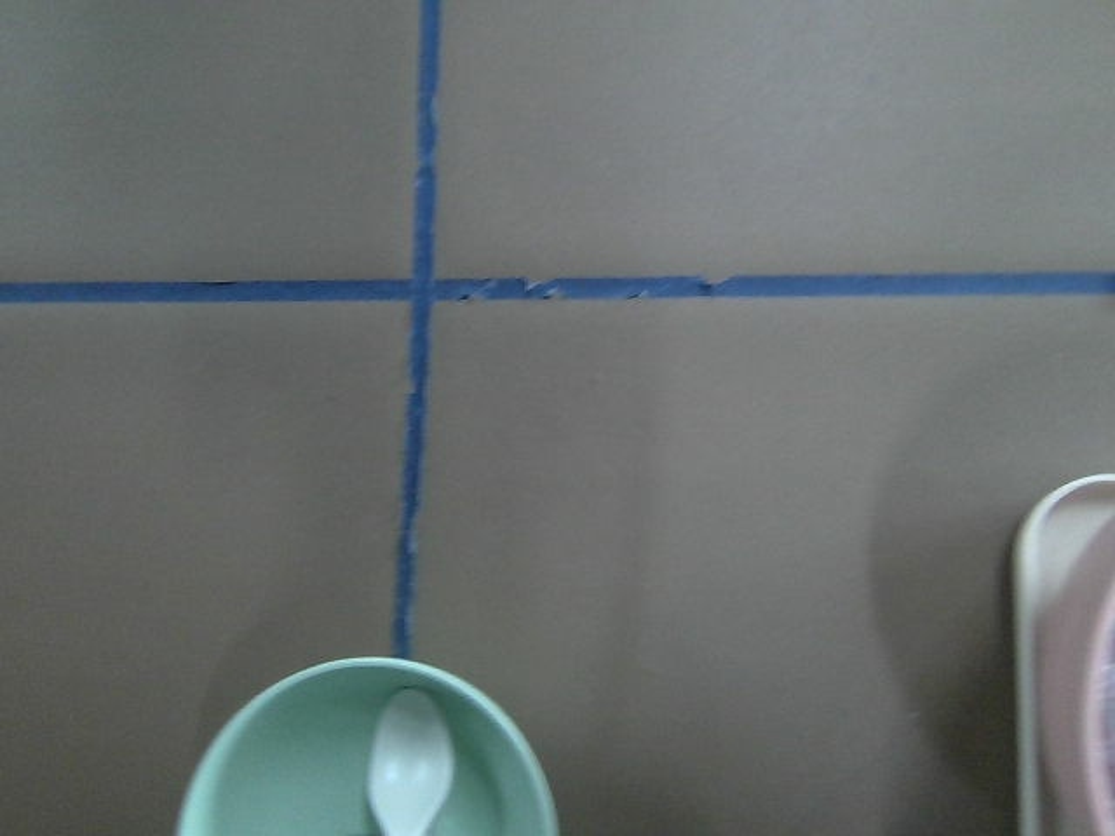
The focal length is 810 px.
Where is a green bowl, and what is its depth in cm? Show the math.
Pixel: (227, 767)
Edges: (211, 746), (530, 746)
Size in the image = 530 - 211 = 319 px
Actual size ≈ 11.6 cm
Depth = focal length * actual size / size in the image = 810 * 11.6 / 319 = 29.5 cm
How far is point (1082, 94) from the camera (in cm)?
36.1
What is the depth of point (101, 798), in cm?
35.0
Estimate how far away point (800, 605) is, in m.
0.342
